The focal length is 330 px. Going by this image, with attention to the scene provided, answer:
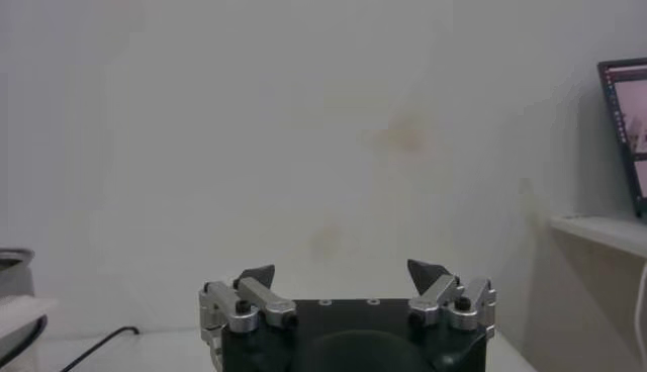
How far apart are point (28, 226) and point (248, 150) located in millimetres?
418

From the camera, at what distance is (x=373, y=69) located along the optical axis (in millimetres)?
558

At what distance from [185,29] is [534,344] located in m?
0.839

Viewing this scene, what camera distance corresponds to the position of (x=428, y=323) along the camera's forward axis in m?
0.144

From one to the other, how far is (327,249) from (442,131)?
11.28 inches

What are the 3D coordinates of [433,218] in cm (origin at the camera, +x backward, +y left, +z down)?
(-59.2, -19.0, 4.7)

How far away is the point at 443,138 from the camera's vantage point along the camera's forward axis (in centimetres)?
57.6

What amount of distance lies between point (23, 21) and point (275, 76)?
1.375ft

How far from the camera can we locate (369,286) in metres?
0.604

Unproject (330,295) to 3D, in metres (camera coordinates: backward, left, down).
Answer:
(-0.606, -0.007, 0.188)

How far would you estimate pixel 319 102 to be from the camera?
0.563 metres

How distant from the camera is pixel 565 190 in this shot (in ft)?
1.936

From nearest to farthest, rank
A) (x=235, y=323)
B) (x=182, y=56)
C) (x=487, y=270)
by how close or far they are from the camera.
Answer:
(x=235, y=323)
(x=182, y=56)
(x=487, y=270)

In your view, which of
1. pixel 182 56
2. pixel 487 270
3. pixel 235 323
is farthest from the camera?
pixel 487 270

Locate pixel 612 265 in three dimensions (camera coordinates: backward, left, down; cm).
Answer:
(-59.1, -51.3, 13.1)

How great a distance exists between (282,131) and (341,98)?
0.114m

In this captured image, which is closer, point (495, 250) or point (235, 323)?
point (235, 323)

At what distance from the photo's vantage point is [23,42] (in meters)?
0.546

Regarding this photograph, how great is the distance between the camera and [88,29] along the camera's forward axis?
542 mm

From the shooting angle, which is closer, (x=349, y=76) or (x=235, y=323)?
(x=235, y=323)

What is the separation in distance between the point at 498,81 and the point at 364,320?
1.840 ft

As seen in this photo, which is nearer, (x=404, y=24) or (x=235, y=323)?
(x=235, y=323)

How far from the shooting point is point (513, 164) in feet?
1.913
